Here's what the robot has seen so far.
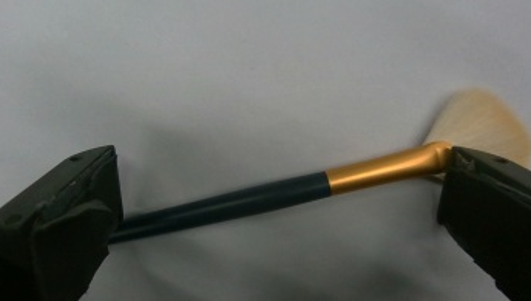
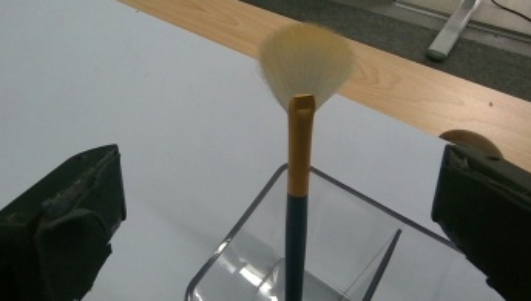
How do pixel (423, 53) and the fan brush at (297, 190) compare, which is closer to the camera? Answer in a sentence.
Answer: It looks like the fan brush at (297, 190) is nearer.
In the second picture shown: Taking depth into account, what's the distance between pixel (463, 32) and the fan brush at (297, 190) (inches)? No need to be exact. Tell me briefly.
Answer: Around 61 inches, point to point.
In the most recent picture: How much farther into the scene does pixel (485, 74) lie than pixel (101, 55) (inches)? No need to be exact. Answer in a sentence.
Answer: It's 36 inches farther away.
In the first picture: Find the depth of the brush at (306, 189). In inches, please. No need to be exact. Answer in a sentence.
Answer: The camera is 4 inches from the brush at (306, 189).
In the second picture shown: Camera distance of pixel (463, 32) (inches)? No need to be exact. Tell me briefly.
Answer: Looks like 54 inches.
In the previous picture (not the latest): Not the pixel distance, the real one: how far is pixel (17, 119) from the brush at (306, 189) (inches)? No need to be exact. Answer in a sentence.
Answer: My estimate is 4 inches.
